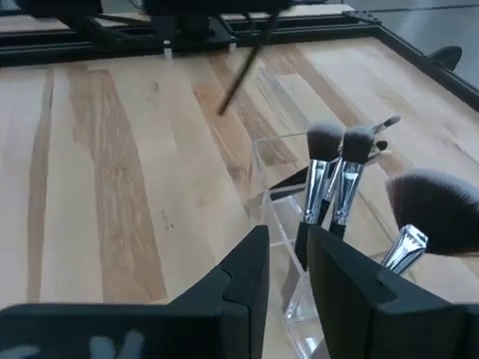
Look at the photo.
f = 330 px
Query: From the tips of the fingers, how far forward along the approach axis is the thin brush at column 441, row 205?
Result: around 6.0 cm
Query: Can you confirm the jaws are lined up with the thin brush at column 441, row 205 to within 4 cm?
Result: no
